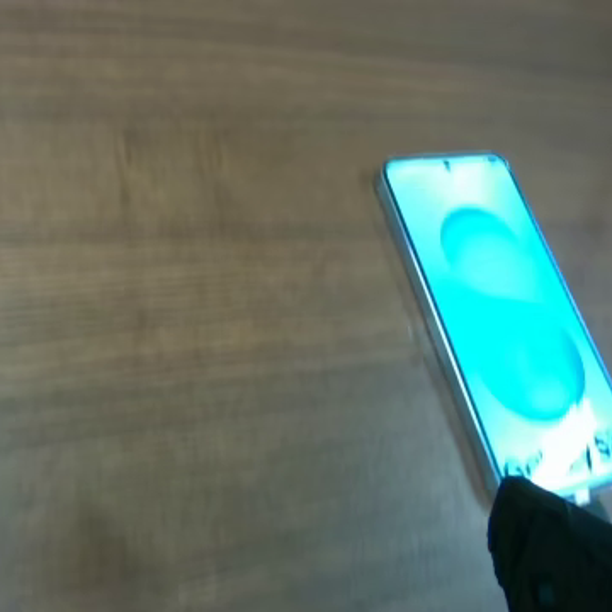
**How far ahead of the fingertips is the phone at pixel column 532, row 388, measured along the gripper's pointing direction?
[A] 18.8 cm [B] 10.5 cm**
B

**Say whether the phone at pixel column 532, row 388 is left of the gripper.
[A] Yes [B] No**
B

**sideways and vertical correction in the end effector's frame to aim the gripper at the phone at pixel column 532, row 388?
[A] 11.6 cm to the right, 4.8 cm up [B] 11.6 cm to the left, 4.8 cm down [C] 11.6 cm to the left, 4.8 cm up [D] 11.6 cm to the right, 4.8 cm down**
D

